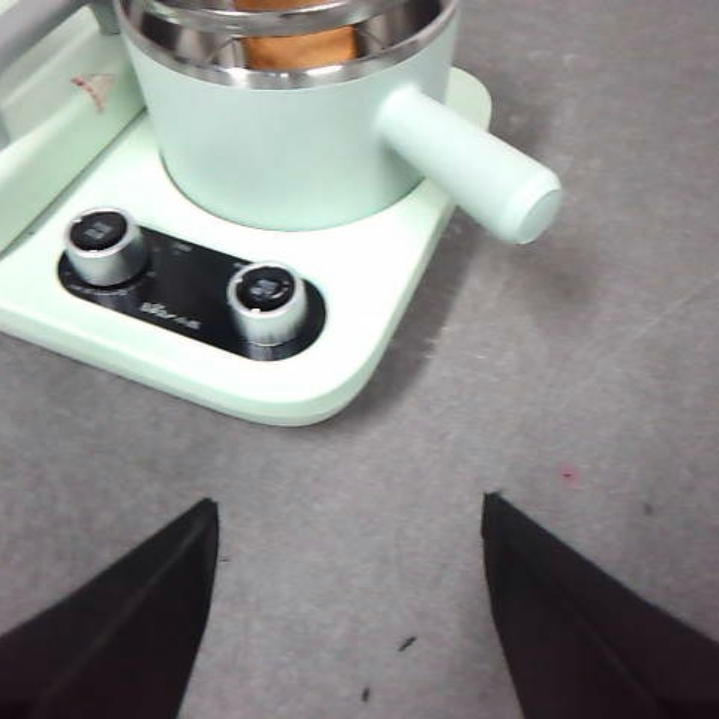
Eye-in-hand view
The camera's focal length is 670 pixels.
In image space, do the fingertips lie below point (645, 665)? No.
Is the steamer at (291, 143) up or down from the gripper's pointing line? Up.
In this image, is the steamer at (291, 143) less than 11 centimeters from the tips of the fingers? No.
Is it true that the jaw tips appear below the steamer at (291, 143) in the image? Yes.
